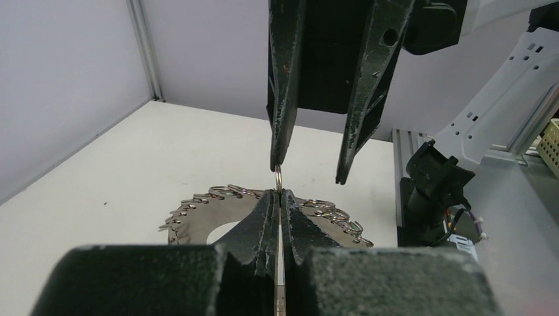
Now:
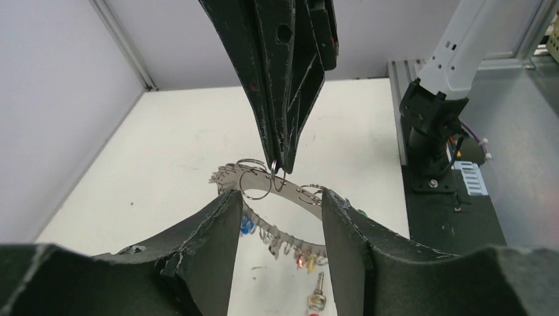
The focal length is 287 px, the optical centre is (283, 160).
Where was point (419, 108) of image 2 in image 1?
[428, 168]
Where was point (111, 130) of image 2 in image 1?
[105, 126]
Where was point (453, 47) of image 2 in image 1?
[475, 118]
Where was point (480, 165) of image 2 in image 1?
[475, 243]
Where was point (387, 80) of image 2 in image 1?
[391, 144]
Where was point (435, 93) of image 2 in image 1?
[447, 157]
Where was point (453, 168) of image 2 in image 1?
[448, 239]
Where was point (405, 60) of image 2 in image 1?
[408, 131]
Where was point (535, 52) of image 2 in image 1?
[527, 152]
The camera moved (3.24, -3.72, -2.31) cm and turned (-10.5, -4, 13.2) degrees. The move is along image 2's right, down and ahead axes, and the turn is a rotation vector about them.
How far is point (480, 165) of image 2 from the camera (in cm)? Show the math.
Match in image 1: (475, 243)
Lens distortion: small
With the camera's turn undone = (475, 243) rotated by (10.5, 4, -13.2) degrees = (509, 142)
Parallax in x = 509 - 480 = 29 px
Pixels from centre = 509 - 283 = 226 px
Depth = (focal length * move right - pixels from centre * move ahead) / parallax = (287 * 3.24 - 226 * (-2.31)) / 29 = (929.88 - (-522.06)) / 29 = 1451.94 / 29 = 50.1 cm
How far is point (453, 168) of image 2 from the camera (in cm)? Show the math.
Match in image 1: (448, 239)
Lens distortion: small
With the camera's turn undone = (448, 239) rotated by (10.5, 4, -13.2) degrees = (480, 145)
Parallax in x = 480 - 453 = 27 px
Pixels from centre = 480 - 283 = 197 px
Depth = (focal length * move right - pixels from centre * move ahead) / parallax = (287 * 3.24 - 197 * (-2.31)) / 27 = (929.88 - (-455.07)) / 27 = 1384.95 / 27 = 51.3 cm
